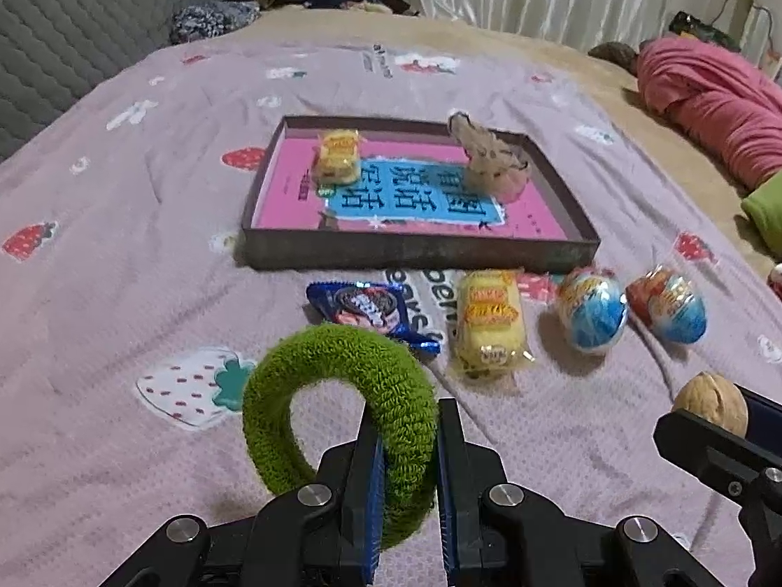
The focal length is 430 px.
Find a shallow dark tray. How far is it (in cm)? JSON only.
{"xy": [422, 248], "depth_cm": 33.8}
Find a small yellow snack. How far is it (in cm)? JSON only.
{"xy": [338, 156], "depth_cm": 41.3}
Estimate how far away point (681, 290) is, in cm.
29.2
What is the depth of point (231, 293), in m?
0.291
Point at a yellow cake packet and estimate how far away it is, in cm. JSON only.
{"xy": [485, 324], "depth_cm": 26.7}
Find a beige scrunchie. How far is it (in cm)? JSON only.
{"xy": [492, 159], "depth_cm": 41.4}
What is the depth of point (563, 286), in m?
0.290
